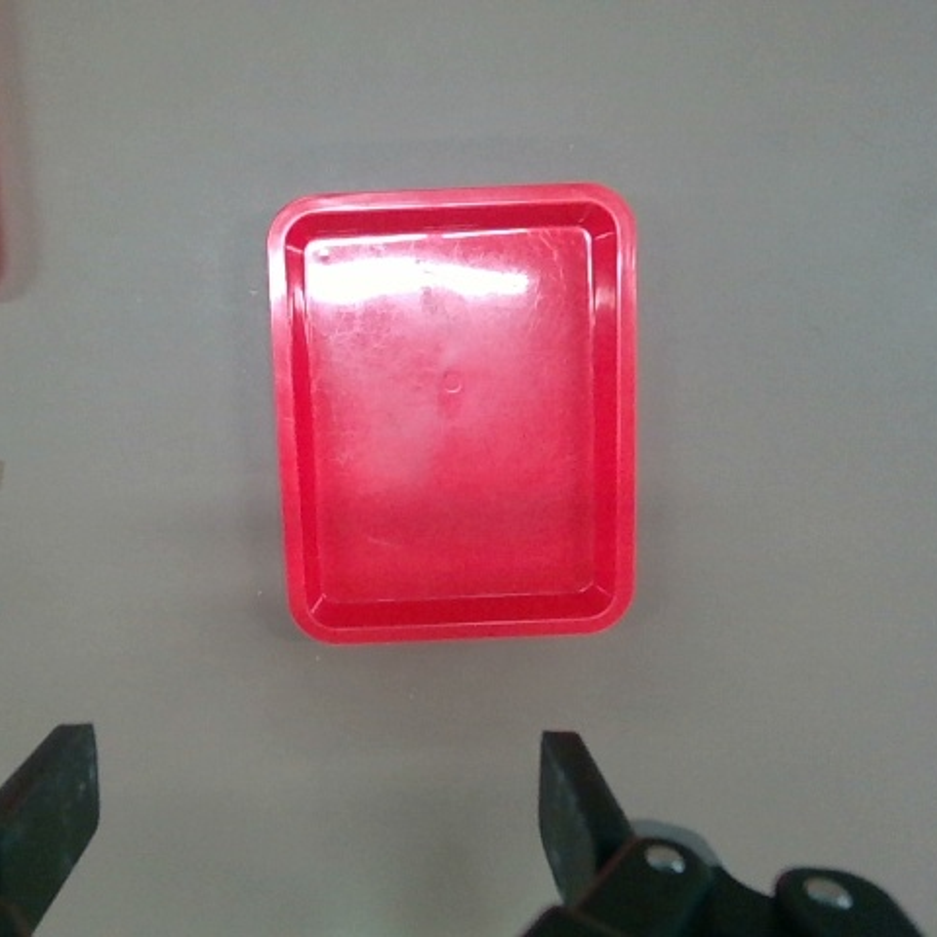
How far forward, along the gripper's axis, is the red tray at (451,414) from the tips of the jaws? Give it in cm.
Around 43.0 cm to go.
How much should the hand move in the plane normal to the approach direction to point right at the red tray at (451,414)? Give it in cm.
It's 7.4 cm right and 5.4 cm up.
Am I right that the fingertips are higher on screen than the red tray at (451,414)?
No.
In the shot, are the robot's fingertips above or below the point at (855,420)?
The robot's fingertips appear below the point at (855,420) in the shot.
